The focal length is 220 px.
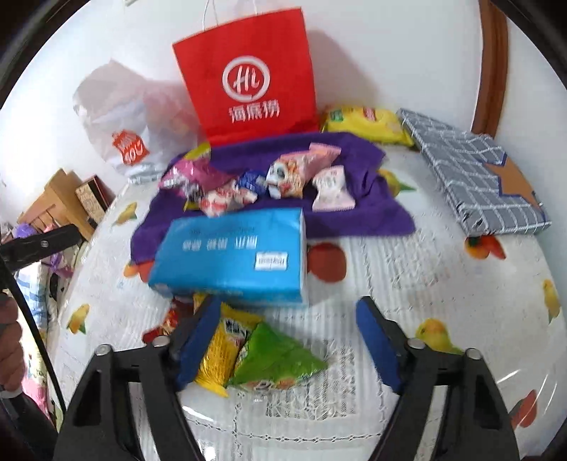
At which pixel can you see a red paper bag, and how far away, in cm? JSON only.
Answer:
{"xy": [247, 82], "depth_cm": 29.5}

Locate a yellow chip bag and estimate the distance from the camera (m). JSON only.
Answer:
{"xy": [365, 122], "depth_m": 0.362}

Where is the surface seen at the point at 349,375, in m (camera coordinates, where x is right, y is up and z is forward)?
(0.053, -0.117, 0.160)

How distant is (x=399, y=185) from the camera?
292 mm

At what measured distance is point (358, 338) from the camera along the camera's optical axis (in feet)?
0.594

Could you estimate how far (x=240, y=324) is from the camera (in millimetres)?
179

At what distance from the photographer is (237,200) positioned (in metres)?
0.296

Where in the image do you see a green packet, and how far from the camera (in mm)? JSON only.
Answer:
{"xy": [276, 358], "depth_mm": 144}

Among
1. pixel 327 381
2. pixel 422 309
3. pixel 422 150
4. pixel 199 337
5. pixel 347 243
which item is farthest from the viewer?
pixel 422 150

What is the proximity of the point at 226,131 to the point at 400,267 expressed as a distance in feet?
1.248

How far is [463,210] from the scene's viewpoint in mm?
216

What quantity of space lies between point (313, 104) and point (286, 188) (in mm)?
181

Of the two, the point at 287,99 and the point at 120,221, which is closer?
the point at 287,99

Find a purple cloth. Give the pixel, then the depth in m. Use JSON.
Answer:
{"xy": [354, 216], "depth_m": 0.232}

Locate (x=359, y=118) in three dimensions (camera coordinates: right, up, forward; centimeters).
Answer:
(14.1, 24.2, 36.5)

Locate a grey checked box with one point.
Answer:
(475, 184)

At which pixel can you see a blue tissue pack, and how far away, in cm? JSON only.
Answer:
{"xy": [230, 255], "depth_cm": 18.6}

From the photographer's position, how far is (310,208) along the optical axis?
0.283 m

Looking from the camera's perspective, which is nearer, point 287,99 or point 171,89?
point 287,99

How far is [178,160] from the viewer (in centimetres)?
36.8

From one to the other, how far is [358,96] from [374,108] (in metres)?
0.049

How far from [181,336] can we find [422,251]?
9.89 inches

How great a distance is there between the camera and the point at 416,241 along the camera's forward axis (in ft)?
0.760
